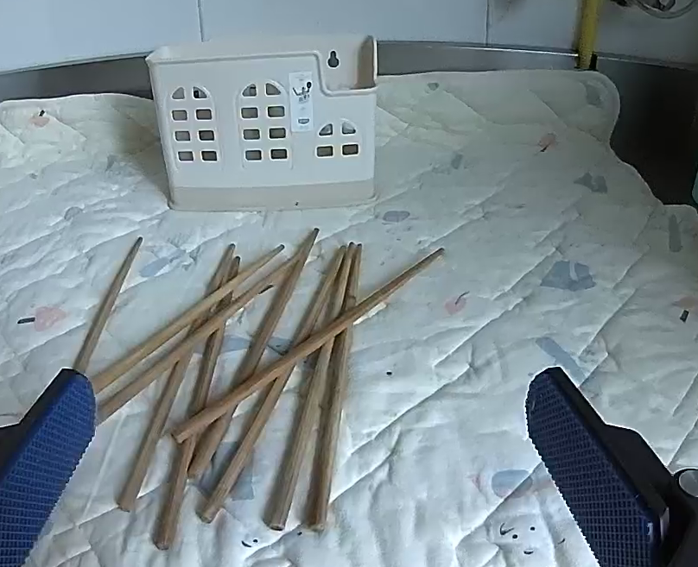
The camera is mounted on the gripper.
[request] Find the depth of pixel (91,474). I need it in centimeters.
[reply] 24.5 centimeters
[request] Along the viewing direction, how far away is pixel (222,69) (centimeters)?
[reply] 39.2 centimeters
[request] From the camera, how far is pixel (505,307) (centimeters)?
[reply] 35.7 centimeters
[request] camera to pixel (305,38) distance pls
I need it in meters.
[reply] 0.443 meters
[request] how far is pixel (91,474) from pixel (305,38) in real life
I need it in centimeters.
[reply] 39.3 centimeters
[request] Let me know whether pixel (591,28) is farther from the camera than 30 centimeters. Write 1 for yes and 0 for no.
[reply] 1
